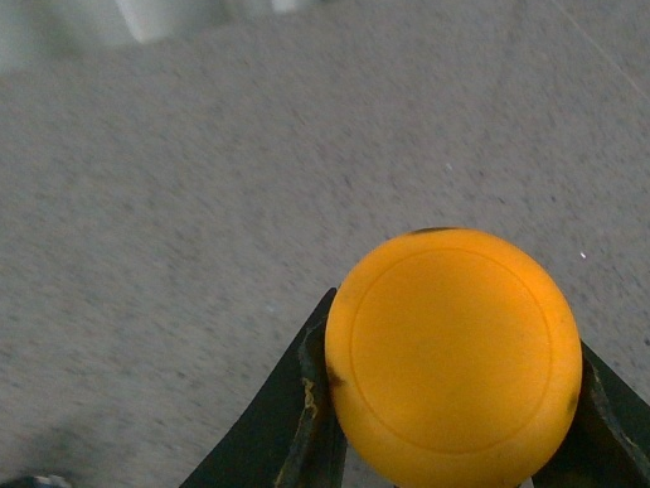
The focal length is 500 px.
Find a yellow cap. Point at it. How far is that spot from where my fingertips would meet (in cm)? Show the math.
Where the fingertips would meet: pixel (419, 298), depth ≈ 10.2 cm
Yellow cap: pixel (455, 356), depth ≈ 7.2 cm
Forward = object depth − fingertip depth = 7.2 − 10.2 = -3.0 cm
Right of the fingertips ≈ 0.3 cm
Down from the fingertips ≈ 0.2 cm
Distance = √(forward² + right² + down²) = √((-3.0)² + 0.3² + 0.2²) = 3.0 cm
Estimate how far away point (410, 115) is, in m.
0.347
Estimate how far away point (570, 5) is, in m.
0.430
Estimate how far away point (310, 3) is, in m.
0.434
